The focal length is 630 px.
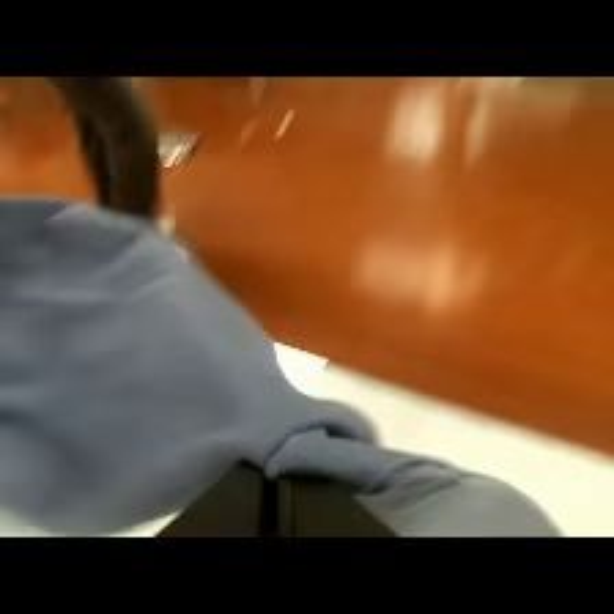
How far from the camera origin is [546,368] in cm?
76.8

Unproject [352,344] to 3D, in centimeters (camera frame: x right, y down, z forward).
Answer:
(11.9, 0.4, 86.9)

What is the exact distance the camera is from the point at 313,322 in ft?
2.881

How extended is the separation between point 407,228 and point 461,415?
252 millimetres

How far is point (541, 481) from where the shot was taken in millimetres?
745

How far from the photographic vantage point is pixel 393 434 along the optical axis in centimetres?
81.5

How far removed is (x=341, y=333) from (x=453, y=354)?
152mm

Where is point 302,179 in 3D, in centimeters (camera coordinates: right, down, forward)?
(4.7, -21.1, 81.8)

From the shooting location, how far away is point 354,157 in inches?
30.99

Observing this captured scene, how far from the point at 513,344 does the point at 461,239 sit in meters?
0.145

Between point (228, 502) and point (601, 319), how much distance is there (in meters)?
0.698

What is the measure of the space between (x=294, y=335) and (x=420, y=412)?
0.205 m

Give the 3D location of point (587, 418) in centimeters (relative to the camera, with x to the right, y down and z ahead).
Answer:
(39.1, 9.4, 76.7)

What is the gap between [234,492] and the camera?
15.6cm

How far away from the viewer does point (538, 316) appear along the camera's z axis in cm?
75.2

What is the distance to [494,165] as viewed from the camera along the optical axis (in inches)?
28.49

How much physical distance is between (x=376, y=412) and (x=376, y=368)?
0.216 ft

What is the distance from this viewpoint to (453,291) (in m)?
0.785
